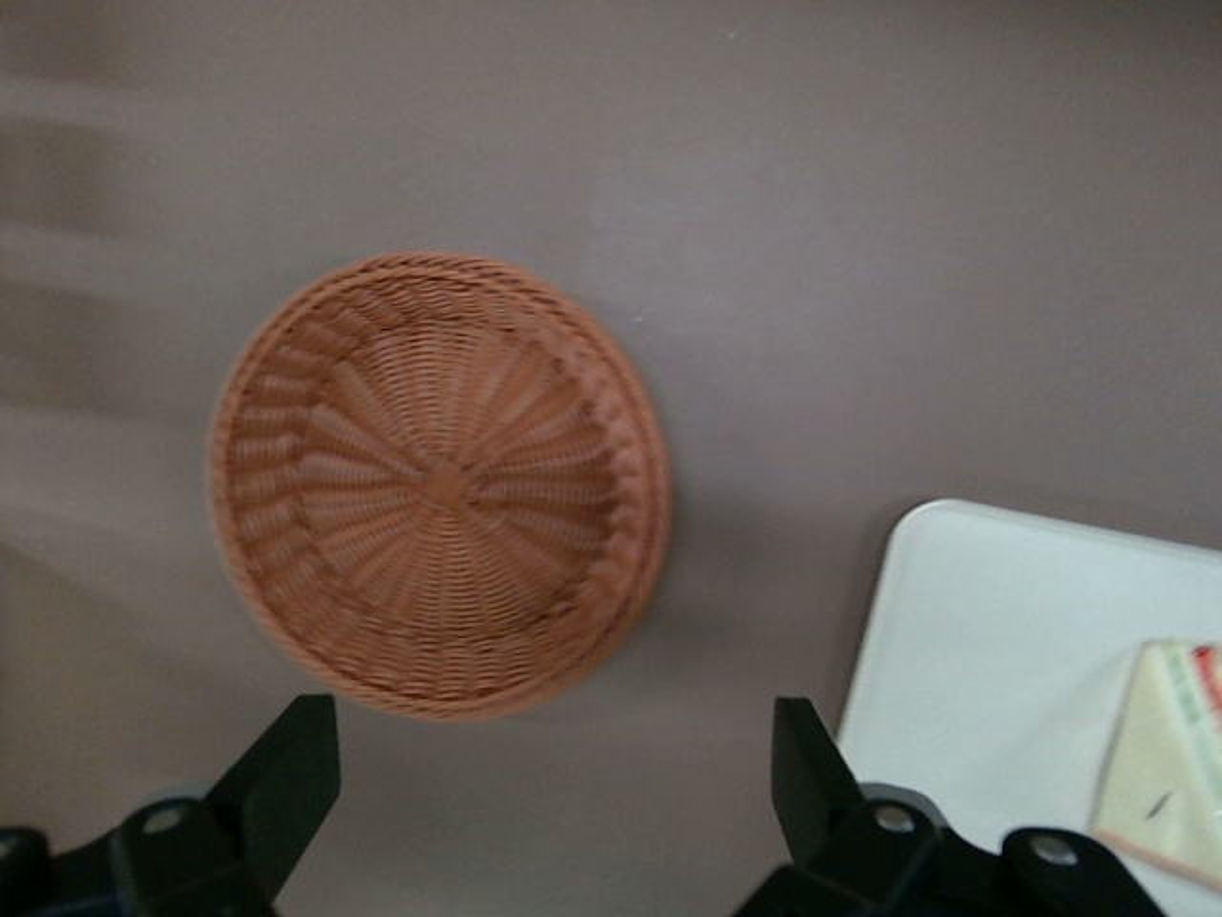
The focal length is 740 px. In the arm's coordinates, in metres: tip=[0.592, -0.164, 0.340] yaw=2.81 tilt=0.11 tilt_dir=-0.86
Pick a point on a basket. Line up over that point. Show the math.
Basket: pixel (443, 478)
Going straight down, the gripper lands at: (639, 503)
Offset right in the image: about -0.132 m
Offset up in the image: about 0.009 m
Image right, in the arm's axes = (cos(yaw), sin(yaw)) = (cos(2.81), sin(2.81)) = (-0.946, 0.326)
Image up, in the arm's axes = (-sin(yaw), cos(yaw)) = (-0.326, -0.946)
Move = offset right * image right + offset up * image up = -0.132 * (-0.946, 0.326) + 0.009 * (-0.326, -0.946) = (0.122, -0.052) m
Goal = tip + move = (0.592, -0.164) + (0.122, -0.052) = (0.714, -0.216) m
Distance to move = sqrt(0.122^2 + (-0.052)^2) = 0.133 m
Lined up before the move (within 0.02 m)? 0.133 >= 0.02, so no
